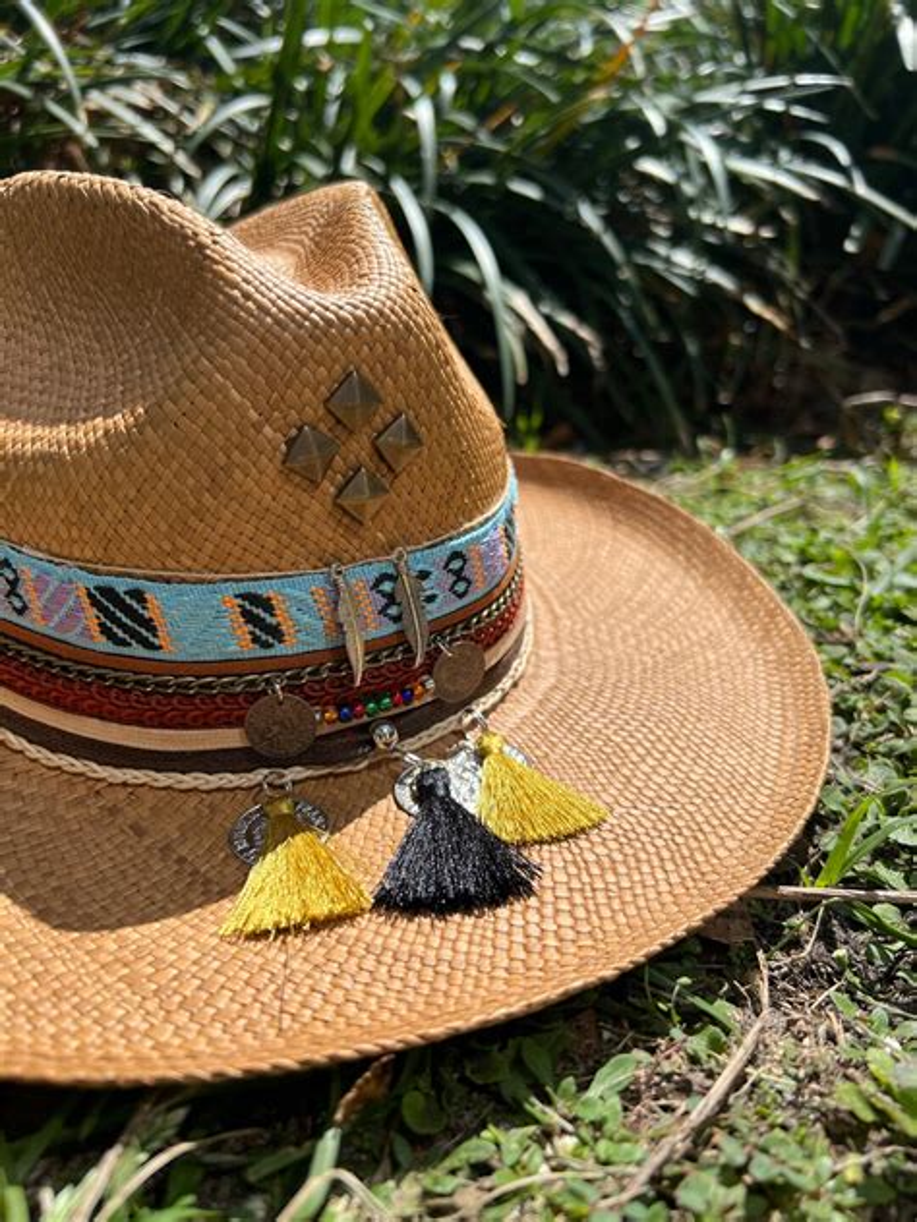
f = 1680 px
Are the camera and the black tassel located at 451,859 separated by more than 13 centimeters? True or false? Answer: true
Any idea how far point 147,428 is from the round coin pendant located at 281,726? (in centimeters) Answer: I'd say 6.4 centimeters.
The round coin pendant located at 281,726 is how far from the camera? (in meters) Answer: Maybe 0.337 meters.
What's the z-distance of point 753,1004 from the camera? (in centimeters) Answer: I'd say 33.4 centimeters.
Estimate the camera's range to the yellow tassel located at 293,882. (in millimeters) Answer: 321 millimeters.
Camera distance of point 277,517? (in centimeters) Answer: About 33.0 centimeters.
